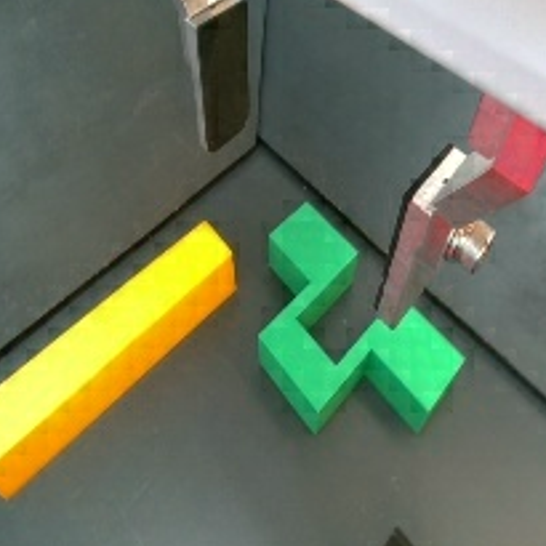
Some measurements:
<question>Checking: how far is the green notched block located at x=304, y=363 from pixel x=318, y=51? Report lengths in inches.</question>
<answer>Estimated: 8.1 in.</answer>
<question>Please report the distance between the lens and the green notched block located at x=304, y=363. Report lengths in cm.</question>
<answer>Somewhere near 29.0 cm.</answer>
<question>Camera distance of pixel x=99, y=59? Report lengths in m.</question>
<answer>Estimated at 0.354 m.</answer>
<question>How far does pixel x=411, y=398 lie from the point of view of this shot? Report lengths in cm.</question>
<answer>It's roughly 28.3 cm from the lens.</answer>
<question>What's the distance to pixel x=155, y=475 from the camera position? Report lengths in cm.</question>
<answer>28.2 cm from the camera.</answer>
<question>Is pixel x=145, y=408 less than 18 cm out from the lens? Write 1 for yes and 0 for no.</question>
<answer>0</answer>
